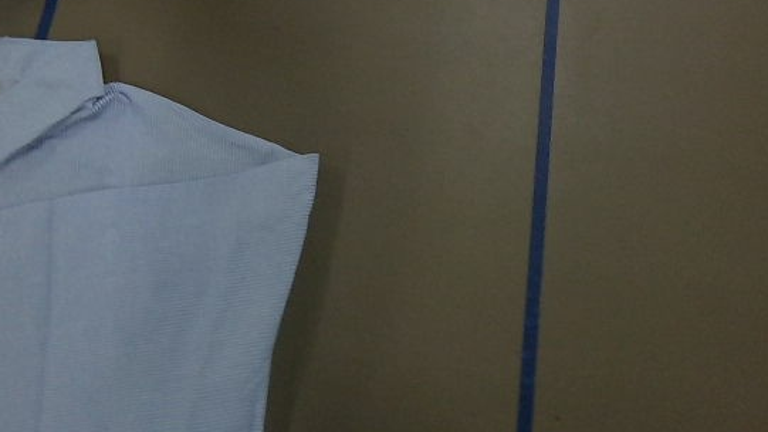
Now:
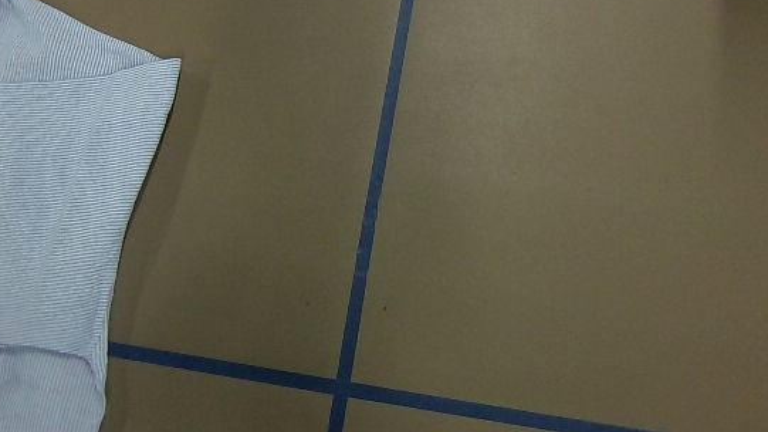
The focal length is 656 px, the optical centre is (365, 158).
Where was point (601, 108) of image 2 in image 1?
[766, 187]
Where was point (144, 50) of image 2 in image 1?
[277, 145]
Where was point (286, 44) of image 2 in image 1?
[422, 131]
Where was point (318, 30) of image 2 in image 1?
[455, 114]
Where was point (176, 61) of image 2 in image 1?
[315, 157]
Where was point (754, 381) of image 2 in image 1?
out of view
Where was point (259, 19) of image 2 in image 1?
[391, 105]
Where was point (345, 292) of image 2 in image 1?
[515, 402]
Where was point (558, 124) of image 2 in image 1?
[723, 206]
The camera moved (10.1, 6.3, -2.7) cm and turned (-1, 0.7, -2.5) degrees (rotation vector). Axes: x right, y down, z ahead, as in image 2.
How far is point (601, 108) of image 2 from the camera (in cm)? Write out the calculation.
In image 1: (766, 187)
Lens distortion: small
With the camera's turn undone = (766, 187) rotated by (1, -0.7, 2.5) degrees = (753, 193)
Disparity in x = 753 - 601 = 152 px
Pixels from centre = 753 - 365 = 388 px
Depth = (focal length * move right - pixels from centre * move ahead) / disparity = (656 * 10.1 - 388 * (-2.7)) / 152 = (6625.6 - (-1047.6)) / 152 = 7673.2 / 152 = 50.5 cm
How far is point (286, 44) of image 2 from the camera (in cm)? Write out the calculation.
In image 1: (422, 131)
Lens distortion: small
With the camera's turn undone = (422, 131) rotated by (1, -0.7, 2.5) degrees = (415, 122)
Disparity in x = 415 - 286 = 129 px
Pixels from centre = 415 - 365 = 50 px
Depth = (focal length * move right - pixels from centre * move ahead) / disparity = (656 * 10.1 - 50 * (-2.7)) / 129 = (6625.6 - (-135)) / 129 = 6760.6 / 129 = 52.4 cm
